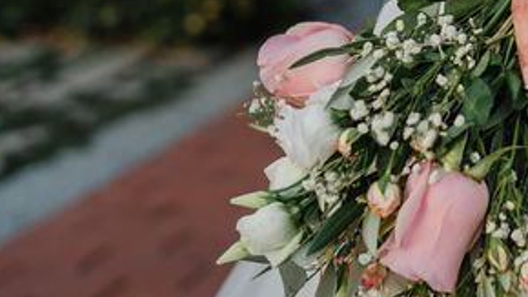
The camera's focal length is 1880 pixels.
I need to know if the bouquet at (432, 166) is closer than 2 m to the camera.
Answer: yes
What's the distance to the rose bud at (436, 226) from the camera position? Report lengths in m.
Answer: around 1.2 m
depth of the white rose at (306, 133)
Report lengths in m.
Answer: around 1.2 m
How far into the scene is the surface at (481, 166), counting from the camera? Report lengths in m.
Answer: around 1.2 m
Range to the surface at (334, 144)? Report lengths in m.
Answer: around 1.2 m
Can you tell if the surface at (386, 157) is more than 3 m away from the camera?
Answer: no
